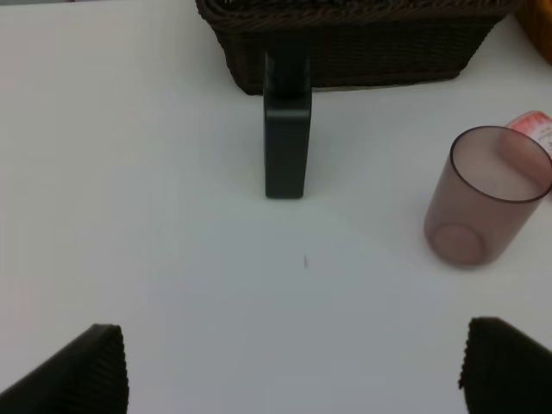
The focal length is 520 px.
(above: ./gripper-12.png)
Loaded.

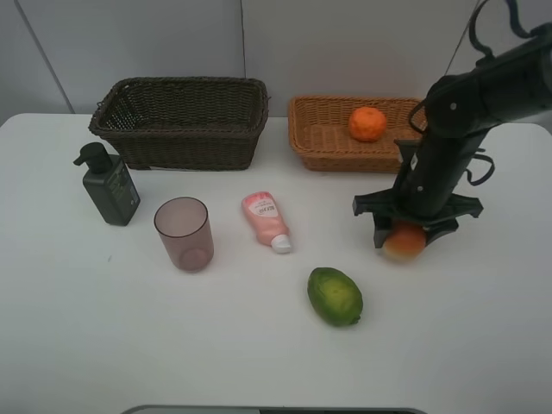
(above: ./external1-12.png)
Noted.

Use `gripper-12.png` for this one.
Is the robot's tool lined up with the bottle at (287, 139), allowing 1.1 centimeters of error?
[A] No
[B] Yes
A
